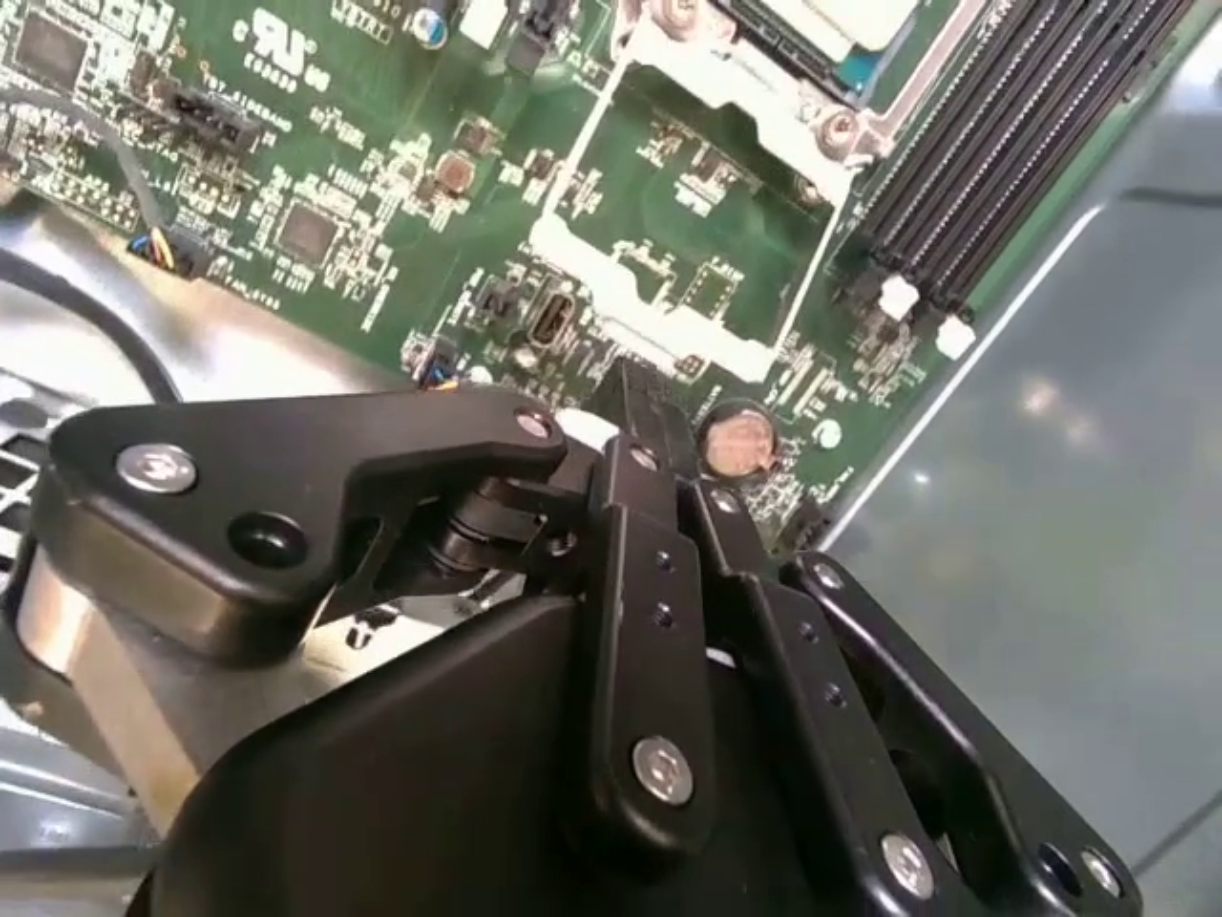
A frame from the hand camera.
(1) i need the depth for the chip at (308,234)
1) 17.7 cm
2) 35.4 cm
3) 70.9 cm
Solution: 1
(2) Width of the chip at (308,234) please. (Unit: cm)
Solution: 1.1 cm
